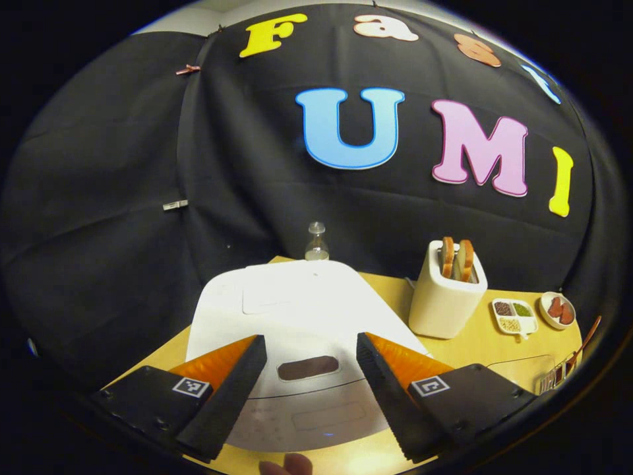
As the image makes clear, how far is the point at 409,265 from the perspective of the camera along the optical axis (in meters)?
0.649

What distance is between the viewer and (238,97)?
0.557m

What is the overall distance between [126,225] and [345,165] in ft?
2.565

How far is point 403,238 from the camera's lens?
2.038ft

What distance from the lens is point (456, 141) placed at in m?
0.450

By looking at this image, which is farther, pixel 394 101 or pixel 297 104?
pixel 297 104

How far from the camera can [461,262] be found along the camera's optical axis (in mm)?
341

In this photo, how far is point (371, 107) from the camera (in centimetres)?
48.5

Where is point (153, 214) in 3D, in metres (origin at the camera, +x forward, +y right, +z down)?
(0.618, -0.612, -0.105)

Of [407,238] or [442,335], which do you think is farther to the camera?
[407,238]

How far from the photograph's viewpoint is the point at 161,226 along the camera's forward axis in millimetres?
660

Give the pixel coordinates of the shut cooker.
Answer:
(294, 310)

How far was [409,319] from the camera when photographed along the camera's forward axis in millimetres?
430

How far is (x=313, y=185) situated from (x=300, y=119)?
0.248m

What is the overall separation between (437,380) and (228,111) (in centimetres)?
87.2

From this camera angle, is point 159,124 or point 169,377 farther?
point 159,124

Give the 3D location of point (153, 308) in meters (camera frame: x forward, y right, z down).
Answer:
(0.628, -0.666, 0.328)

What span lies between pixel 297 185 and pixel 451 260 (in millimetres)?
501
